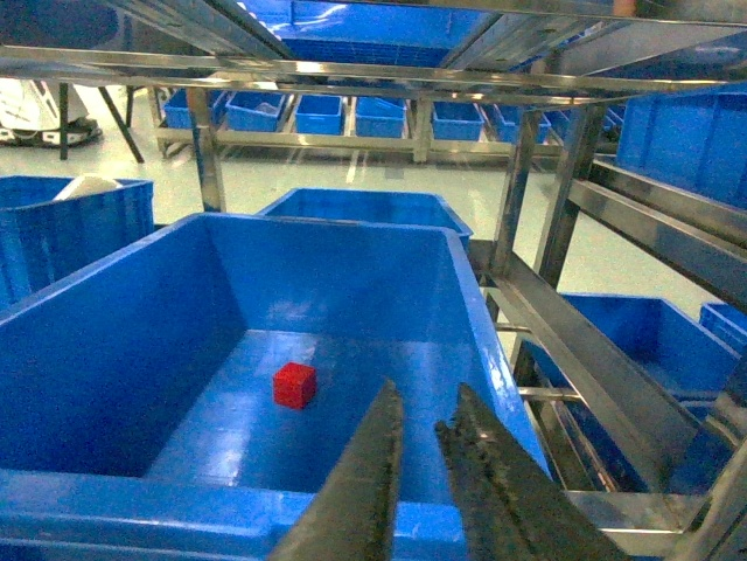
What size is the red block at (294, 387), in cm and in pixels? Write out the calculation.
Physical size ≈ 4.9 cm
Endpoints: (294, 364), (294, 408)
Size in the image = 408 − 364 = 44 px
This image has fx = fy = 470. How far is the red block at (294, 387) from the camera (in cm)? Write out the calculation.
Depth = focal length × physical size ÷ size in the image = 470 × 4.9 ÷ 44 = 52.3 cm
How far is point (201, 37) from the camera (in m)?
0.337
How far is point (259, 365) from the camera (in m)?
0.599
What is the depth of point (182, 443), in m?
0.460
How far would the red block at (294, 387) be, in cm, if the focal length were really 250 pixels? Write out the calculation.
Depth = focal length × physical size ÷ size in the image = 250 × 4.9 ÷ 44 = 27.8 cm
